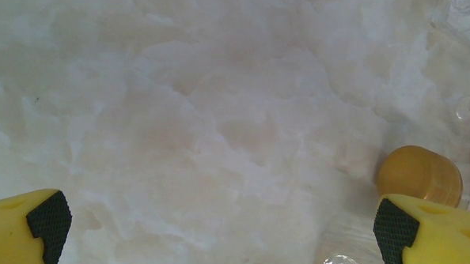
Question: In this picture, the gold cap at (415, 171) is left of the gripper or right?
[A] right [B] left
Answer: A

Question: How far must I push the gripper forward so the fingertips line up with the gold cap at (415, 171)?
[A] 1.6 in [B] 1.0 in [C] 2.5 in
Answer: C

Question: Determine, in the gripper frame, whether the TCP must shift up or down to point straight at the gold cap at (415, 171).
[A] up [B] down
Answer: B

